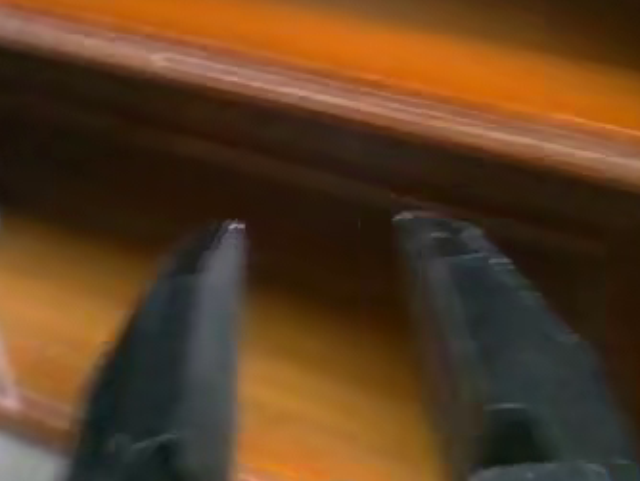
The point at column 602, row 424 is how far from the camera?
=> roughly 8.3 cm
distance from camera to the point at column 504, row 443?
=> roughly 8.1 cm
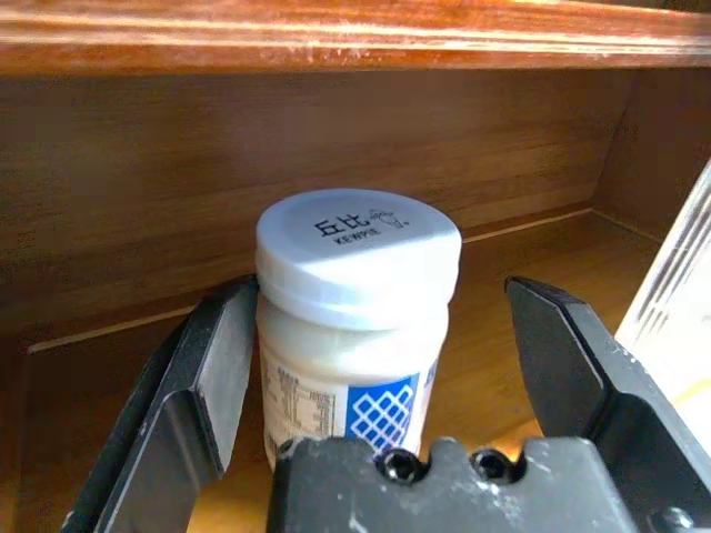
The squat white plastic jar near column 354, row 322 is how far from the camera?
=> roughly 10.0 cm
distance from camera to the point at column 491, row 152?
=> roughly 30.7 cm
